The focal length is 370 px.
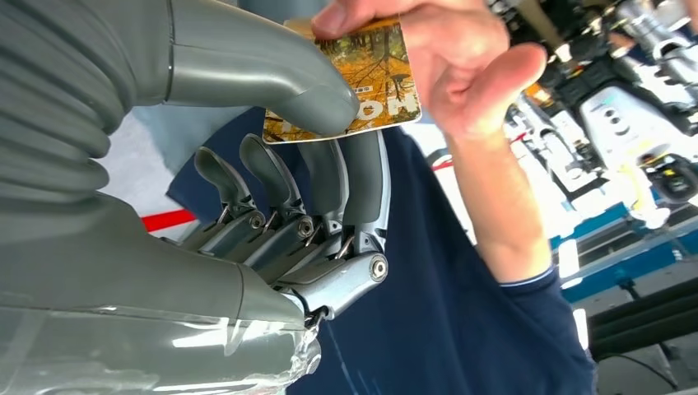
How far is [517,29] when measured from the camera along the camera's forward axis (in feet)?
6.65

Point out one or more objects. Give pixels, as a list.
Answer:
- card [363,78]

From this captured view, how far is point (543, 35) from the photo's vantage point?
190.5cm

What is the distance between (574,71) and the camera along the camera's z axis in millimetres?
1781

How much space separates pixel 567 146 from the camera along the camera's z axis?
1.89 metres

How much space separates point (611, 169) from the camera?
1.75m
